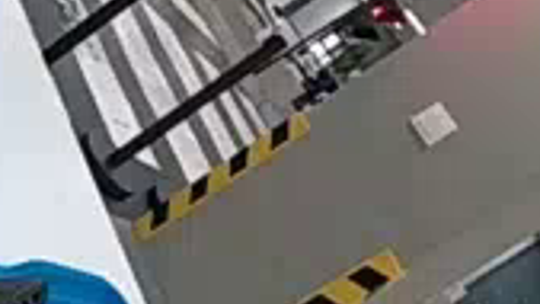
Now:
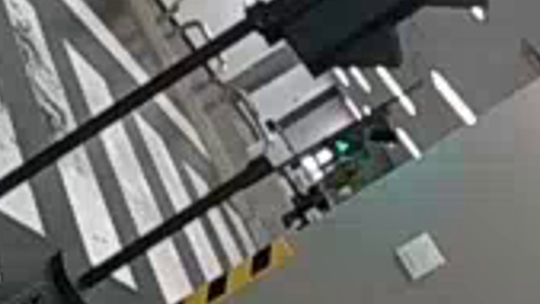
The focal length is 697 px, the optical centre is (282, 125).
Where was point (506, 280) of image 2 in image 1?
[516, 142]
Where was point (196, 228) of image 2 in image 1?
[210, 112]
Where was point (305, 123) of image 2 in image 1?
[311, 8]
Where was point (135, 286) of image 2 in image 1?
[158, 166]
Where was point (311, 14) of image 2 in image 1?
out of view
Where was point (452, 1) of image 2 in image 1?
out of view
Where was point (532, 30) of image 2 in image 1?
out of view
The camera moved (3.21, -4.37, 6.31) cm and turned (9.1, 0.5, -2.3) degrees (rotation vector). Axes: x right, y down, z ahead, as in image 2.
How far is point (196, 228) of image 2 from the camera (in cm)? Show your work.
Match in image 1: (210, 112)
Lens distortion: small
Corrected for the turn = (210, 112) rotated by (-9.1, -0.5, 2.3) degrees = (201, 220)
Disparity in y = 220 - 228 = -8 px, too small to triangulate
Estimated depth ~ 498.1 cm
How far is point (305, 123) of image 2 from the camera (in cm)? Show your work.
Match in image 1: (311, 8)
Lens distortion: small
Corrected for the turn = (311, 8) rotated by (-9.1, -0.5, 2.3) degrees = (307, 121)
Disparity in x = 307 - 305 = 2 px, too small to triangulate
Estimated depth ~ 1060.3 cm
